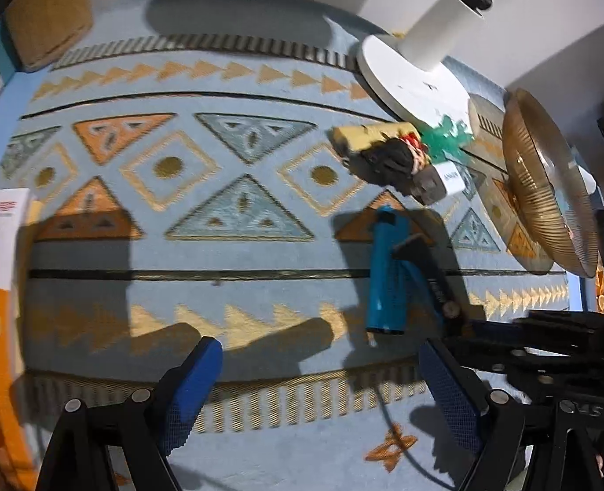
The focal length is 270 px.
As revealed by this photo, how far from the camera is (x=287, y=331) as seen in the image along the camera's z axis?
0.143 m

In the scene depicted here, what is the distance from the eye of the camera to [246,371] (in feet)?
0.429

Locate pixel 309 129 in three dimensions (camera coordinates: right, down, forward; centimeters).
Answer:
(0.4, -8.3, 18.1)

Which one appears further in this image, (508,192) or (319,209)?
(508,192)

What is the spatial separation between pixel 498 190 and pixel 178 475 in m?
0.382

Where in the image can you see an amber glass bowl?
(541,183)

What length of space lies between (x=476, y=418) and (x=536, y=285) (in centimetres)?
29.4

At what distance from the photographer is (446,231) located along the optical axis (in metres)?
0.198

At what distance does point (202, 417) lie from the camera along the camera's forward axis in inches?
4.60

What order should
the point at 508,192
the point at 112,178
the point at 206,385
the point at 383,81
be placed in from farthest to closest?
the point at 508,192
the point at 383,81
the point at 112,178
the point at 206,385

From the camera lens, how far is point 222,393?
12.4 cm

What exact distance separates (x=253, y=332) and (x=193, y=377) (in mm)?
57

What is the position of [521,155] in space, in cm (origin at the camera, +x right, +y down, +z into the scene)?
(21.7, -9.6, 19.4)

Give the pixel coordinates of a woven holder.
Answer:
(49, 16)

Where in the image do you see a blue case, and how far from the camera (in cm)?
(385, 276), 15.6 cm

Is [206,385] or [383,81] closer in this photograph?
[206,385]

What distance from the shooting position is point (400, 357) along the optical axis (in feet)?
0.519

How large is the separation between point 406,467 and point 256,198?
0.216m

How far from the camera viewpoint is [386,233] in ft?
0.540

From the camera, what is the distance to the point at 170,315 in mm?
127
